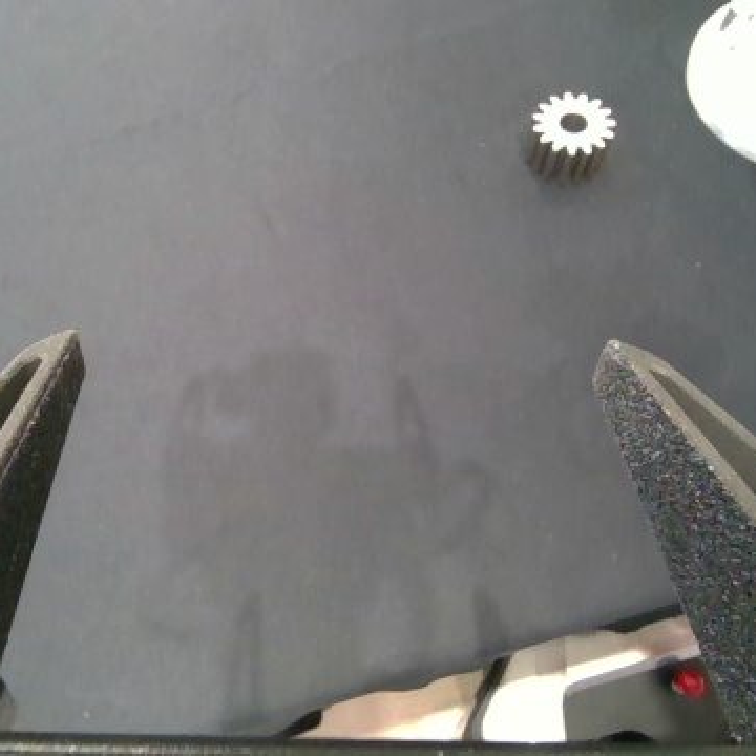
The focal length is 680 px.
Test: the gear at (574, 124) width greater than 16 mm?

Yes

